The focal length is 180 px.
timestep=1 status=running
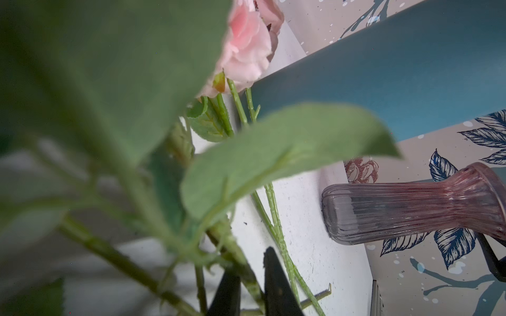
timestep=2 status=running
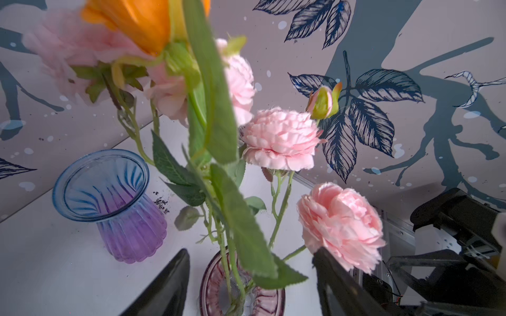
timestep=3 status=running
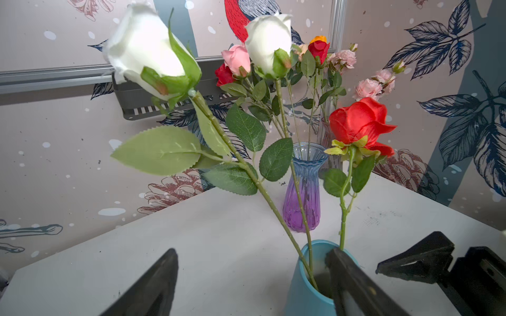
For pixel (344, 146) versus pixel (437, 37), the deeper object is pixel (437, 37).
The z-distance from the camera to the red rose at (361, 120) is 207mm.
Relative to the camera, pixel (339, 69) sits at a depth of 645mm.
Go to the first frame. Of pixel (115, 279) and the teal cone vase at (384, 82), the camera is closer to pixel (115, 279).
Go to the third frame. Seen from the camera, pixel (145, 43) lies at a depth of 106mm.
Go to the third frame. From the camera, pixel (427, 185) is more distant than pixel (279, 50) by 449mm.
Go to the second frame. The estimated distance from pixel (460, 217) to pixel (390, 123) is 240mm.
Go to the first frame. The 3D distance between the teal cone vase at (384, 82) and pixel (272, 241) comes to 153mm.
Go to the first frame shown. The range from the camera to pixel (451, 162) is 546mm.
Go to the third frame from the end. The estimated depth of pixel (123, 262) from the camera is 79mm.
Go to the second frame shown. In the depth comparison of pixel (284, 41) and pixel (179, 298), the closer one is pixel (179, 298).
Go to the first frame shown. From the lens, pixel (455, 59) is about 98mm away.
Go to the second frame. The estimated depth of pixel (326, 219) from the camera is 150mm.
